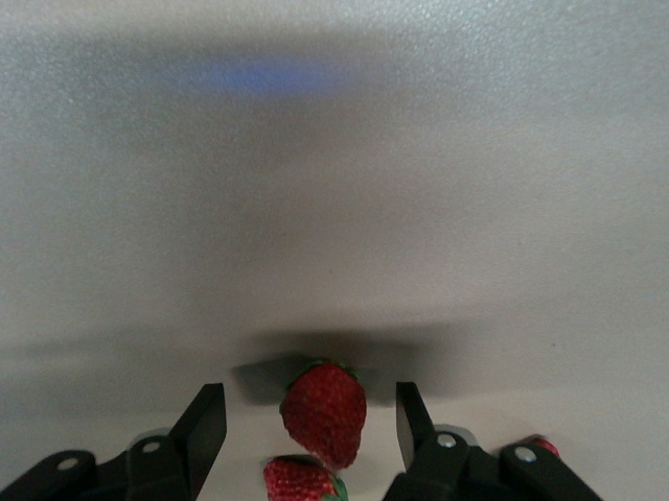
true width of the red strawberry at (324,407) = 30 mm
